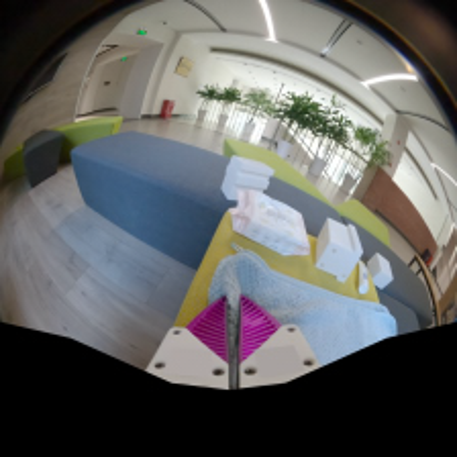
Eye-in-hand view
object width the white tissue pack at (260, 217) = 13.7 centimeters.
